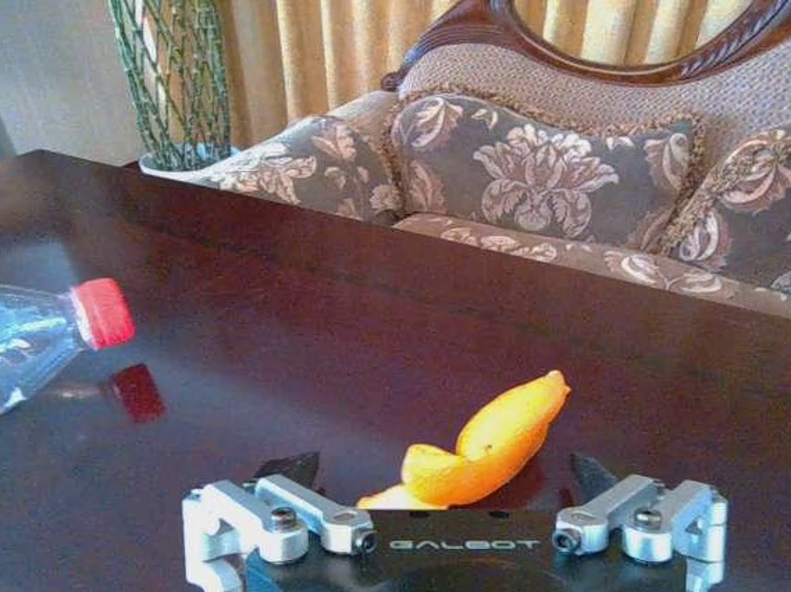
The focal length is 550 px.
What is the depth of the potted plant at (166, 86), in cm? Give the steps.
Actual span ≈ 29.4 cm
Edges: (131, 93), (224, 75)
Span in the image = √((224 - 131)² + (93 - 75)²) = 95 px
Depth = focal length × actual span / span in the image = 550 × 29.4 / 95 = 170.2 cm
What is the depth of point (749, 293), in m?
1.054
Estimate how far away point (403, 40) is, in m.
2.020
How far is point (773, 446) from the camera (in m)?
0.233
